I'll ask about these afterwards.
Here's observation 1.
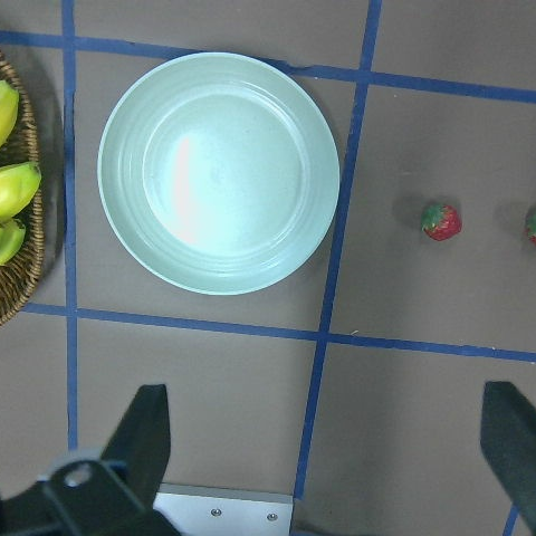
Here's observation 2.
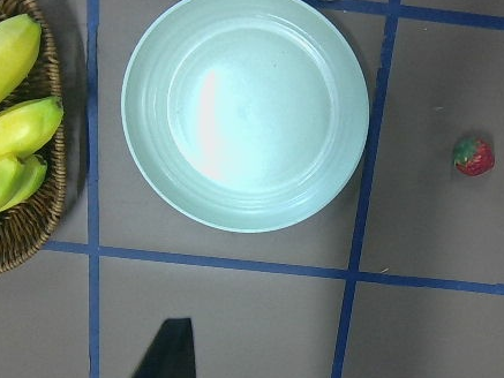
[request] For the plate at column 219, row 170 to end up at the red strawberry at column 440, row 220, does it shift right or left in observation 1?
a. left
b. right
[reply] b
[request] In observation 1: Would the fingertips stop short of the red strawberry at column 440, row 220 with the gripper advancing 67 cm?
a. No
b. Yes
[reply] a
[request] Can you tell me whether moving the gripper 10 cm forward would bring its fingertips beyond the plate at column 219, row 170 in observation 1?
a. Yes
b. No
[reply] b
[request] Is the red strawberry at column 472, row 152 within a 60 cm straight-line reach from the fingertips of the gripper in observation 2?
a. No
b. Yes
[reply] b
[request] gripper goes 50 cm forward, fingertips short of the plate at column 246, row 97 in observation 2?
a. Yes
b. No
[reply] b
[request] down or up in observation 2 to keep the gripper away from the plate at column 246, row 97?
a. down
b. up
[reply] a
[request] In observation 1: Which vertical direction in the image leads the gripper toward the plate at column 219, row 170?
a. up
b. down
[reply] a
